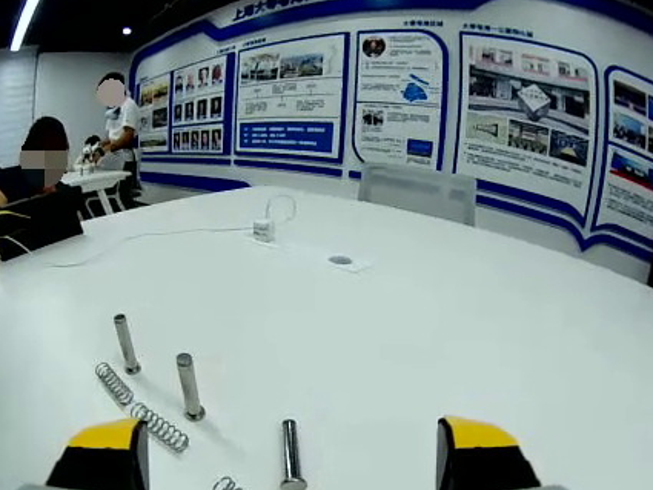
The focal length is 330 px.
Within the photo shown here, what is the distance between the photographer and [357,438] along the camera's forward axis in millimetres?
208

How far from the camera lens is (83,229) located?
63.6 centimetres

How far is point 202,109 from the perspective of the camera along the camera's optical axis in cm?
309.9

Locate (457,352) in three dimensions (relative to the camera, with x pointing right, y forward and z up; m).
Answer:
(0.147, 0.323, -0.115)

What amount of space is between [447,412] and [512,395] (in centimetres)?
8.0

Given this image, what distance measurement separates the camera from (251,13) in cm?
247.4

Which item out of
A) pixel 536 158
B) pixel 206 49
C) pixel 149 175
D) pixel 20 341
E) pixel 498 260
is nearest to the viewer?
pixel 20 341

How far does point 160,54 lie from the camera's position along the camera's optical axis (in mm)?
3297

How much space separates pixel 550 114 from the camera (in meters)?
1.545

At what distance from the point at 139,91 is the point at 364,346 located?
4905 mm

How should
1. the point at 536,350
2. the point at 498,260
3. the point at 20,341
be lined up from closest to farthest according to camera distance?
1. the point at 20,341
2. the point at 536,350
3. the point at 498,260

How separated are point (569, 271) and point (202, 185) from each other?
3.477 meters

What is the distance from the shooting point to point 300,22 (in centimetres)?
226.6

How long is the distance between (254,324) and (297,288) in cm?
11.0

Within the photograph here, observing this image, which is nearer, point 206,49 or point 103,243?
point 103,243

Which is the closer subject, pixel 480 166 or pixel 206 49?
pixel 480 166

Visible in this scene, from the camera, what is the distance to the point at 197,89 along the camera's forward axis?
10.060 ft

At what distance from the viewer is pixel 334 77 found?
2.270m

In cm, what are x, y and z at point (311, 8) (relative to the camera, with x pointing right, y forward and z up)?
(-7.1, 218.3, 199.6)

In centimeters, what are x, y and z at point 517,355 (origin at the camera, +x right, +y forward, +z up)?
(22.8, 31.8, -12.4)

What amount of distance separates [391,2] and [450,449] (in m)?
2.614

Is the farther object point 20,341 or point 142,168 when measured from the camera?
point 142,168

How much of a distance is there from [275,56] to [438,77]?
1.425 m
